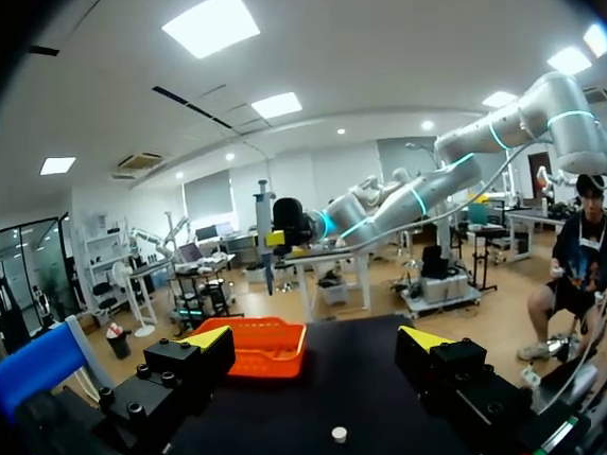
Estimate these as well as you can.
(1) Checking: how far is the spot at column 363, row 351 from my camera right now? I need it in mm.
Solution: 462 mm
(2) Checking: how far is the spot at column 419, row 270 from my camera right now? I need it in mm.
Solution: 2016 mm
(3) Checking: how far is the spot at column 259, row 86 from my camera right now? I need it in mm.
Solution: 2232 mm
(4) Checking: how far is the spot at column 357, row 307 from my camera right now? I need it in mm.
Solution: 2254 mm
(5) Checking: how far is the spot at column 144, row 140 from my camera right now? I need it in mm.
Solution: 2573 mm
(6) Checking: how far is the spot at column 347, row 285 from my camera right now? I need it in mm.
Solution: 2644 mm
